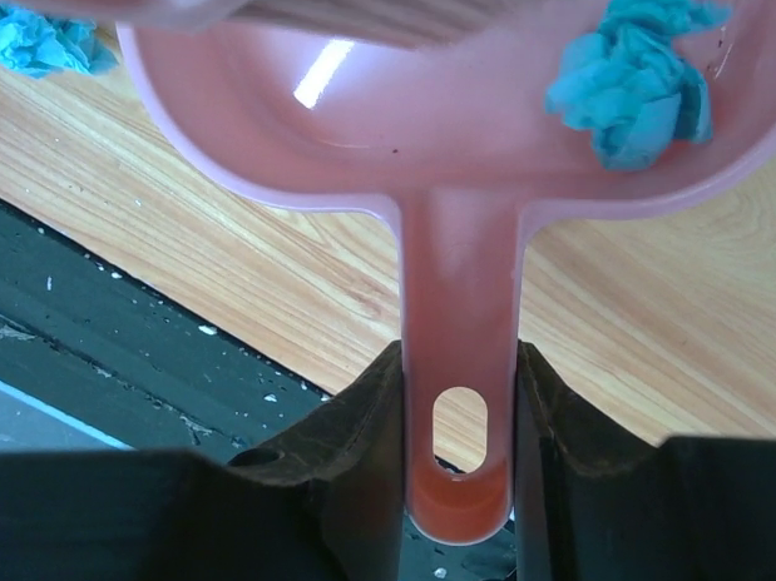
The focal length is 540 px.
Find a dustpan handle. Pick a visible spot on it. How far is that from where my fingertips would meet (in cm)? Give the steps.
Where the fingertips would meet: at (438, 351), depth ≈ 14.9 cm
Dustpan handle: at (459, 229), depth ≈ 11.4 cm
Forward = object depth - fingertip depth = 11.4 - 14.9 = -3.5 cm
Right of the fingertips ≈ 0.6 cm
Down from the fingertips ≈ -3.0 cm
Total distance = sqrt(forward^2 + right^2 + down^2) = sqrt((-3.5)^2 + 0.6^2 + (-3.0)^2) = 4.6 cm
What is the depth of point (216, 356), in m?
0.24
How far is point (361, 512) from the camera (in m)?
0.07
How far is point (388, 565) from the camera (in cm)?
8.8
